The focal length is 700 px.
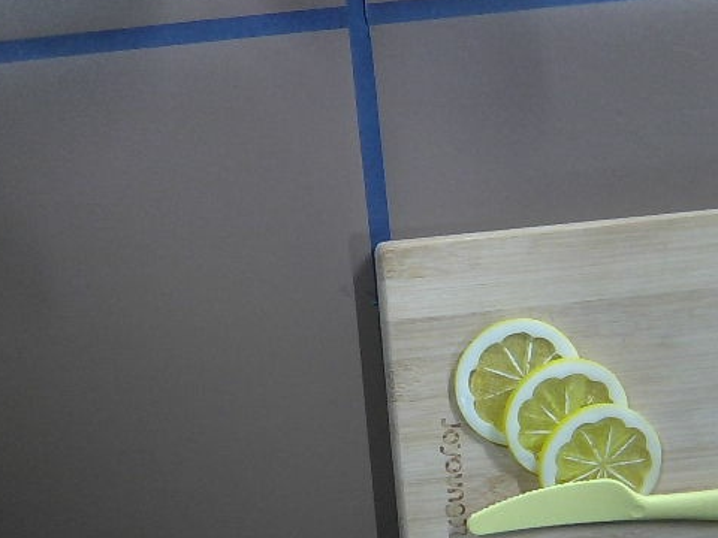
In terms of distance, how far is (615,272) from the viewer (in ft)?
1.071

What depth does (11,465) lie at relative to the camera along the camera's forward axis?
12.77 inches

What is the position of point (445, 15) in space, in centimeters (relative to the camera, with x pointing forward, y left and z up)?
(33.3, -4.0, 11.9)

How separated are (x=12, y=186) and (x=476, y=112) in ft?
0.723

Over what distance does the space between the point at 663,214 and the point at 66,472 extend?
312 mm

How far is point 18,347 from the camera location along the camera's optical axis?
323 mm

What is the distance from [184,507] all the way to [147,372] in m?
0.068

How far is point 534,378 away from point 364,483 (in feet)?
0.316

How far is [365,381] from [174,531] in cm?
11.8

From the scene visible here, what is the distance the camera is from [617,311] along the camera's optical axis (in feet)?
1.072

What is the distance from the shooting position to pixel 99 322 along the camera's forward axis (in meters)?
0.326

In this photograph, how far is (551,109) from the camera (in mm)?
337

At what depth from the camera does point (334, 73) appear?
33.0cm

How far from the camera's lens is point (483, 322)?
323 millimetres

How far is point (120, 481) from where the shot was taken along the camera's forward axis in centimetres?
32.8

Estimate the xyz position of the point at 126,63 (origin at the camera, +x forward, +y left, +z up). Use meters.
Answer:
(0.323, 0.108, 0.095)

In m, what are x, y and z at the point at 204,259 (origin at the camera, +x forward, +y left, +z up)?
(0.328, 0.073, 0.005)

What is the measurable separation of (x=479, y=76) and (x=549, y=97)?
3.5 centimetres
